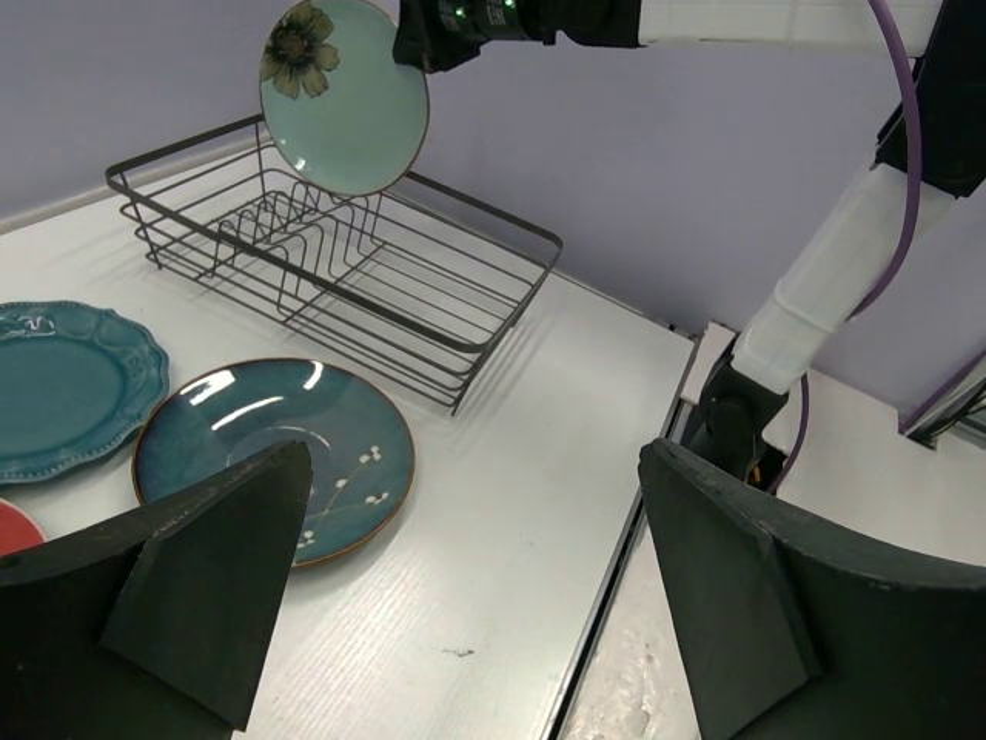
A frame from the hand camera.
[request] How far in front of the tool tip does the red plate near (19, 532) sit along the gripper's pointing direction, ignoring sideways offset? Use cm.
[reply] 8.7 cm.
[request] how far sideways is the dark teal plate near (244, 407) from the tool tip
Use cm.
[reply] Left 21.2 cm.
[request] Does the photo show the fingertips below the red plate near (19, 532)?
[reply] No.
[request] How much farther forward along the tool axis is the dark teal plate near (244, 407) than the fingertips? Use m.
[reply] 0.227 m.
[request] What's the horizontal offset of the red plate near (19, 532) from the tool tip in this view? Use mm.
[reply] Left 306 mm.
